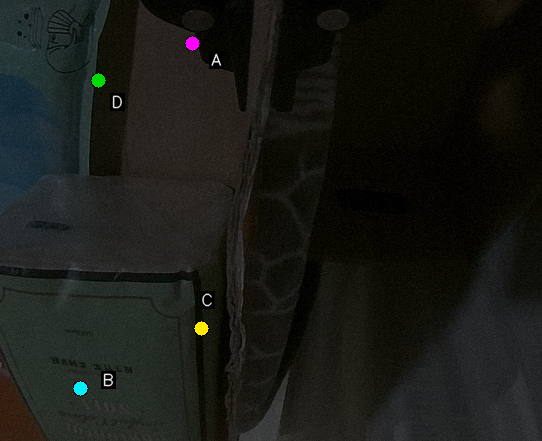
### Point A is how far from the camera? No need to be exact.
About 15 cm from the camera.

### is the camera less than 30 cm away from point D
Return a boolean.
True

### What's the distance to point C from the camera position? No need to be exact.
I'd say 13 cm.

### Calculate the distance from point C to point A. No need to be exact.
11 cm or so.

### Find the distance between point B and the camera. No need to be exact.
The camera is 14 cm from point B.

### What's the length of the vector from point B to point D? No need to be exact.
I'd say 13 cm.

